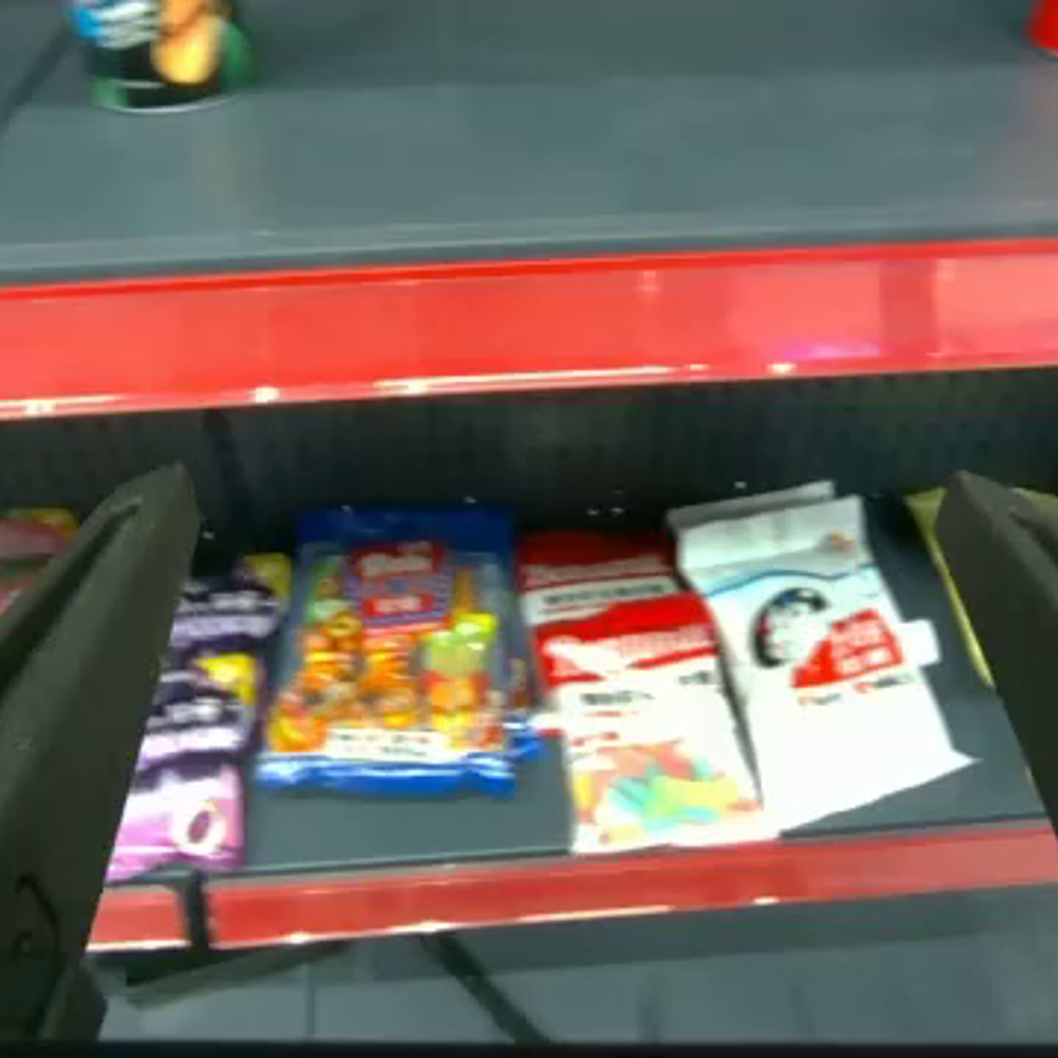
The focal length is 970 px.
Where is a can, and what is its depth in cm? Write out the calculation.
Position in the image: (166, 45)
Endpoints: (86, 55), (251, 55)
Apparent size = 251 - 86 = 165 px
Physical size: about 6.3 cm
Distance = focal length * physical size / apparent size = 970 * 6.3 / 165 = 37.0 cm
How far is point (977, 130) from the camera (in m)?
0.353
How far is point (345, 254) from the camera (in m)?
0.291
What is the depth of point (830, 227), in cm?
29.8
